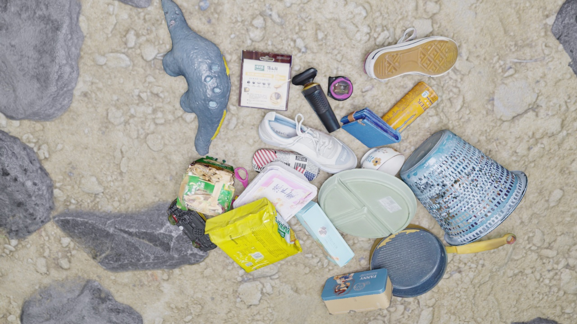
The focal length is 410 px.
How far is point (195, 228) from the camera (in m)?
1.000
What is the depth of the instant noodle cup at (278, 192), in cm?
96.4
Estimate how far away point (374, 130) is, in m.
0.905
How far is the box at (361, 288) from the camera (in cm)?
103.0
